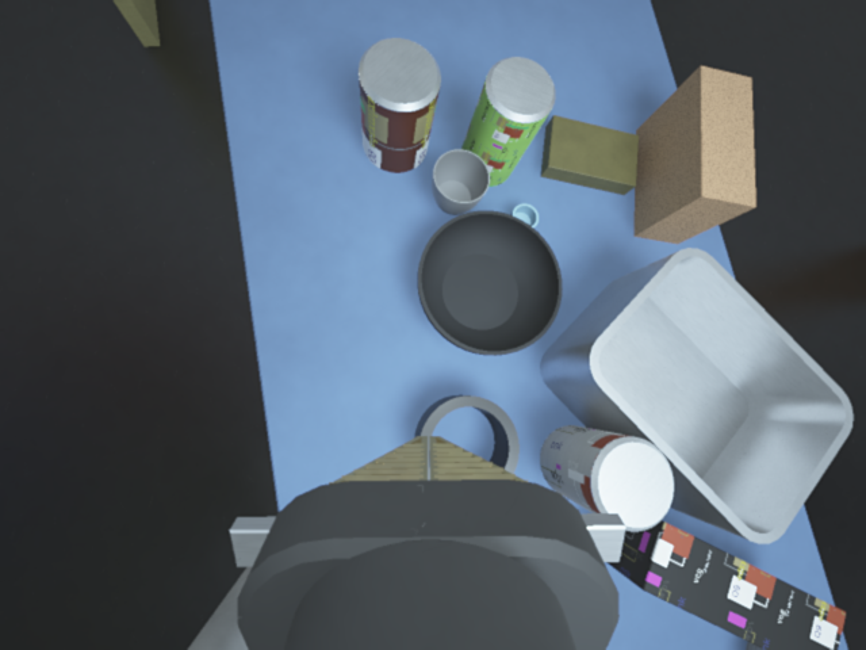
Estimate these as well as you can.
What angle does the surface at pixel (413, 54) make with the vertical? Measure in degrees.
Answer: 90°
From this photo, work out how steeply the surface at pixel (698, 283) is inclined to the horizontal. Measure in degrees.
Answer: 90°
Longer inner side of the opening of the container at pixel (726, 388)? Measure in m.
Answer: 0.214 m
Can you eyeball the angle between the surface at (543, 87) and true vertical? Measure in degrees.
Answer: 90°
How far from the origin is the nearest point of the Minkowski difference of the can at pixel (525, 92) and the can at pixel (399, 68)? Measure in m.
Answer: 0.039 m
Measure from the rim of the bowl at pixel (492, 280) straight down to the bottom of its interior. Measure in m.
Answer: 0.044 m
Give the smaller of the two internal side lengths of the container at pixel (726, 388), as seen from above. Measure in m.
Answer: 0.157 m
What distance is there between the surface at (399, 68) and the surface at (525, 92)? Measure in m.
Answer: 0.114 m
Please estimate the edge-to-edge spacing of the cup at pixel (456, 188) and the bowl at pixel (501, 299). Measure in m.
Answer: 0.007 m
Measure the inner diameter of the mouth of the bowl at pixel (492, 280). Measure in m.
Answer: 0.144 m
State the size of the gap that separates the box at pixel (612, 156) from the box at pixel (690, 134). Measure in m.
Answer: 0.012 m
